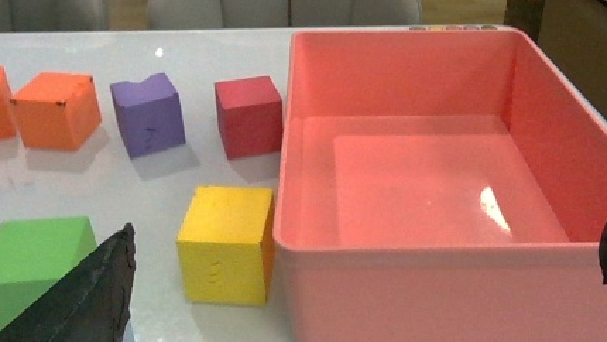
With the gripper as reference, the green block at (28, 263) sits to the left.
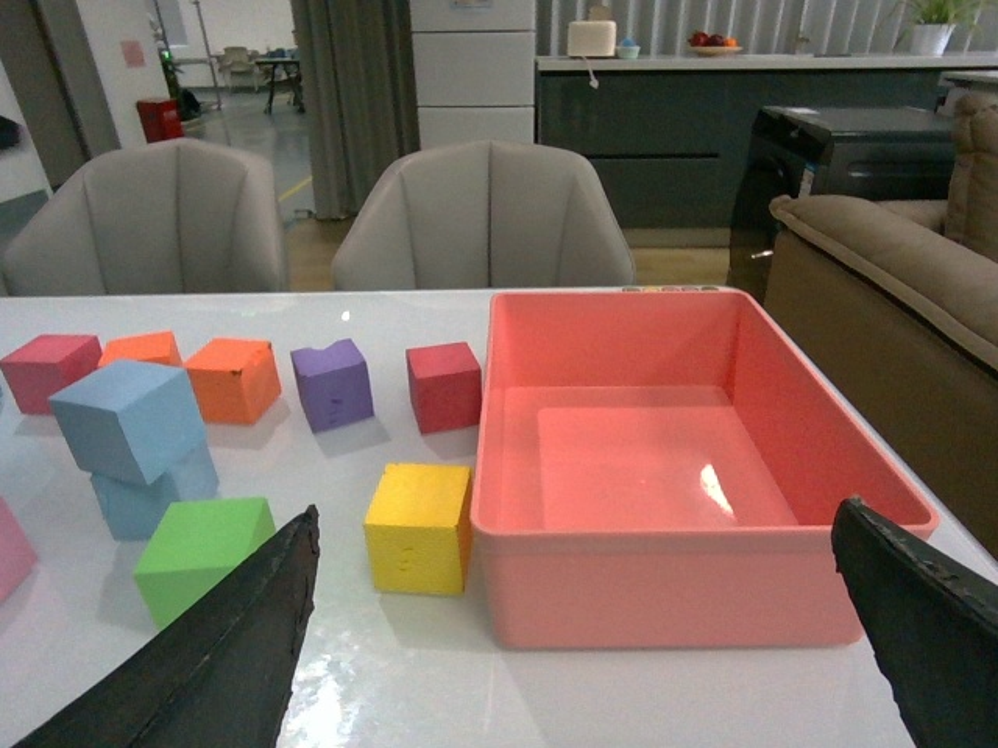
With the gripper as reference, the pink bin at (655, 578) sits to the right.
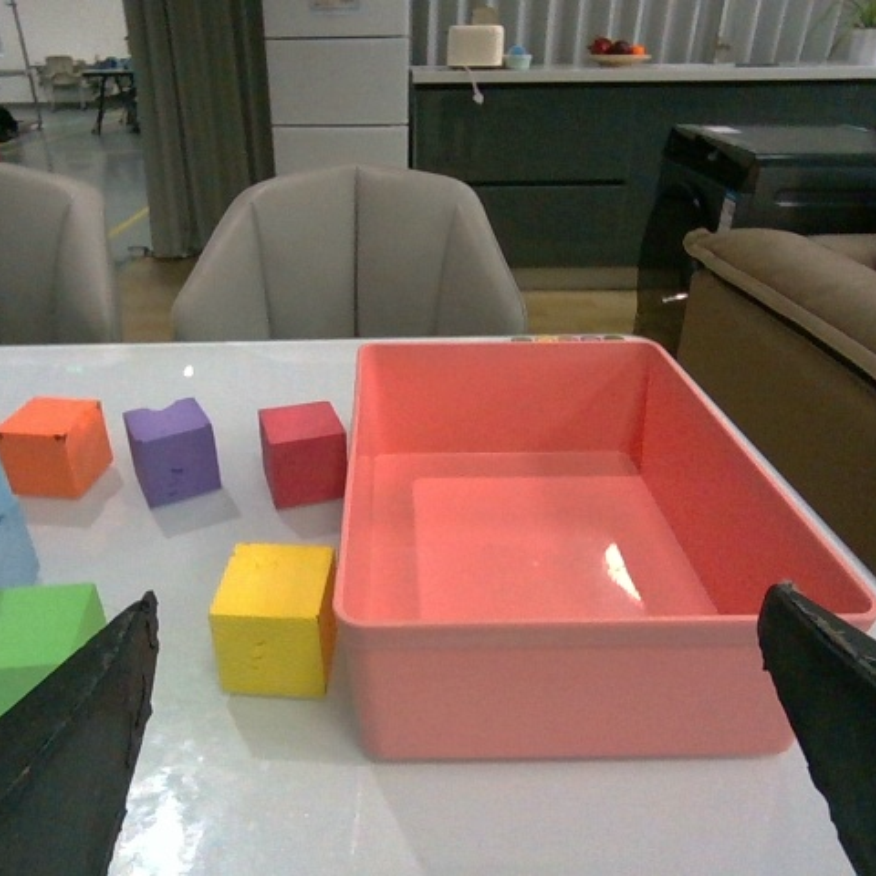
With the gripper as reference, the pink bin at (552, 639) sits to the right.
